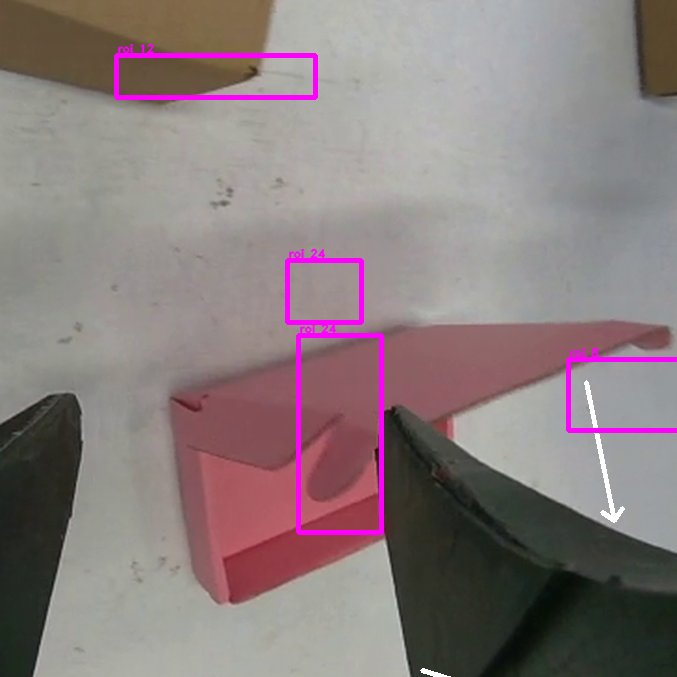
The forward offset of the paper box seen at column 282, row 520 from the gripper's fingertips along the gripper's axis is 60 millimeters.
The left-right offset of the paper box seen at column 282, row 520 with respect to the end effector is 19 millimeters to the right.
